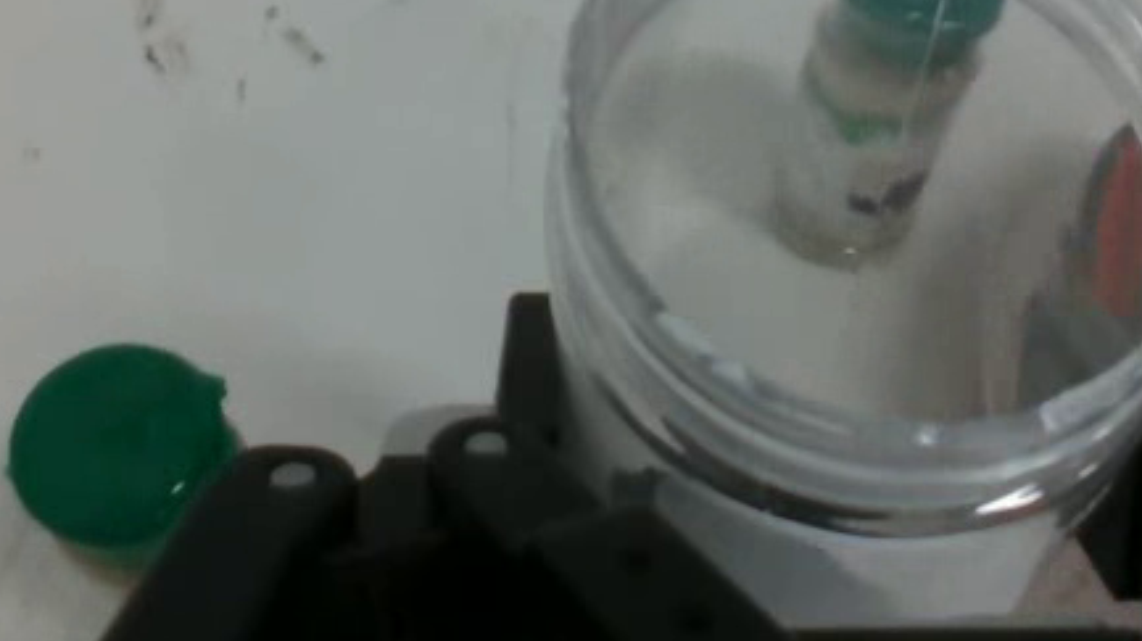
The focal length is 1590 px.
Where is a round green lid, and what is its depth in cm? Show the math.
Position in the image: (117, 447)
Endpoints: (47, 529), (184, 359)
Apparent size = √((184 − 47)² + (529 − 359)²) = 218 px
Real size ≈ 3.6 cm
Depth = focal length × real size ÷ apparent size = 1590 × 3.6 ÷ 218 = 26.3 cm
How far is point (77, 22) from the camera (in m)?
0.440
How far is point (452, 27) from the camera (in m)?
0.440
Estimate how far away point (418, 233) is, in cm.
40.9
